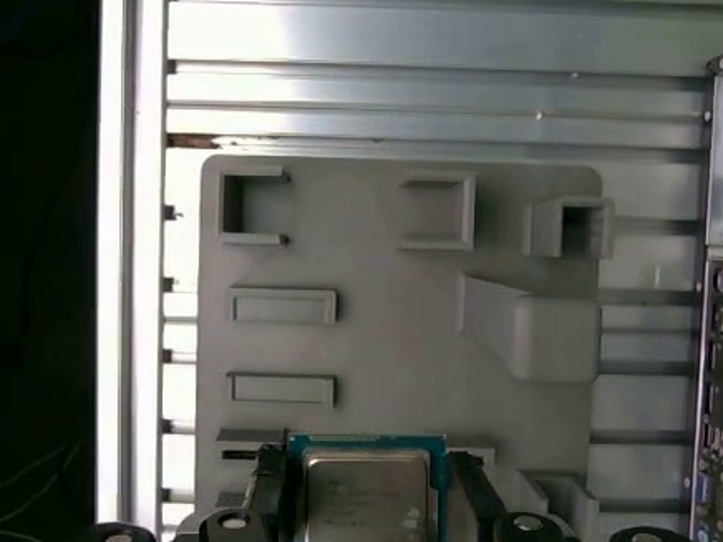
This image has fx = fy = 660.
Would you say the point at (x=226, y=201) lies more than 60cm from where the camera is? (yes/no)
no
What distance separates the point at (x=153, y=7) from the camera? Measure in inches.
13.9in
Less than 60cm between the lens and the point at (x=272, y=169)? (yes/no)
yes
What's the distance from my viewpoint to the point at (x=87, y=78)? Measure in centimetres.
116.2cm
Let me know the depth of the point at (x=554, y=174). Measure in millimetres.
361mm
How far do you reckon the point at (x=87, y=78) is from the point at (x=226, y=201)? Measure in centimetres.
99.3cm
